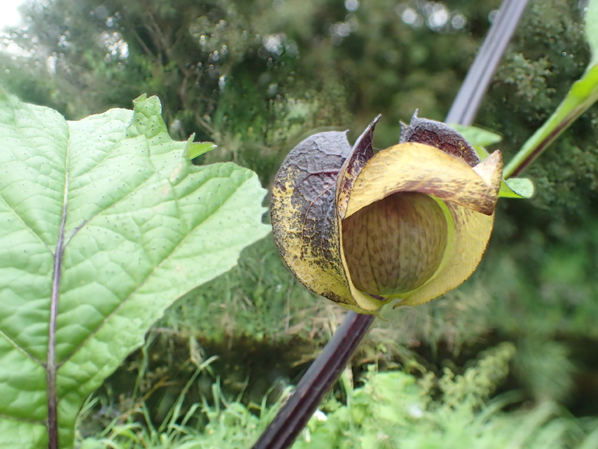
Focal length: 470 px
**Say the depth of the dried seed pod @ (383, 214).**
63 millimetres, roughly.

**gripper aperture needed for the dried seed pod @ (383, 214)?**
roughly 30 millimetres

